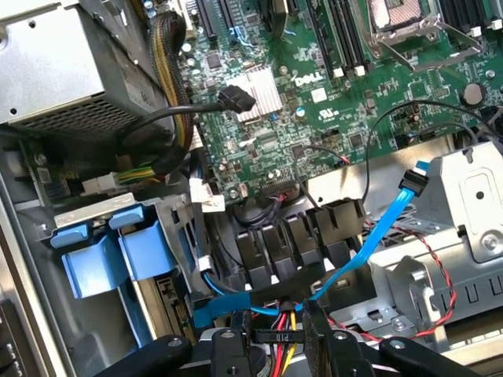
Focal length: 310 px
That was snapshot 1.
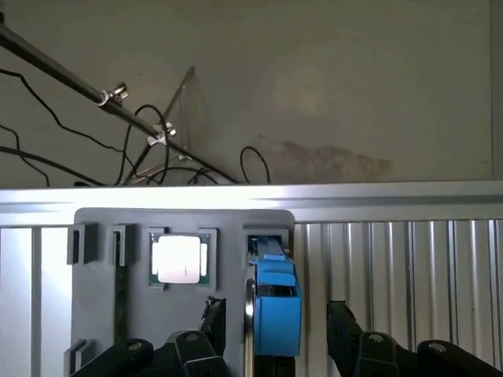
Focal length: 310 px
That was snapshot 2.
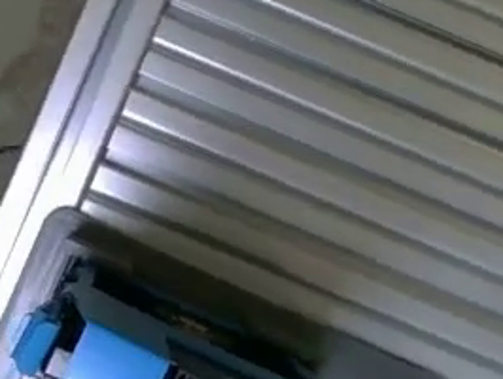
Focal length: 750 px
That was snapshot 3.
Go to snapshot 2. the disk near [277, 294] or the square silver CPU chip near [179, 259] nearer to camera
The disk.
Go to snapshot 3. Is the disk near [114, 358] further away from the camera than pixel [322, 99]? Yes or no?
No.
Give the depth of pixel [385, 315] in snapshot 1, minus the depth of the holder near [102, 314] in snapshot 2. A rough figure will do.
-59 mm.
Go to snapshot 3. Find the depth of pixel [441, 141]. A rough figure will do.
392 mm.
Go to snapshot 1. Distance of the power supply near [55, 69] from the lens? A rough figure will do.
152 mm.
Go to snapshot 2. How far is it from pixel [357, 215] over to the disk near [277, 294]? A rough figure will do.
182 mm.
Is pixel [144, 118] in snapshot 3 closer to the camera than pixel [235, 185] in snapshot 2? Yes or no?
No.
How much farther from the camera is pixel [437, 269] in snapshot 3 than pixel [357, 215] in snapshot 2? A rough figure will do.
98 mm.
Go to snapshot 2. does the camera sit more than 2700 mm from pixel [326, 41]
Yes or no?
No.
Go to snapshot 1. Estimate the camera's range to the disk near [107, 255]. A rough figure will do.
171 mm.
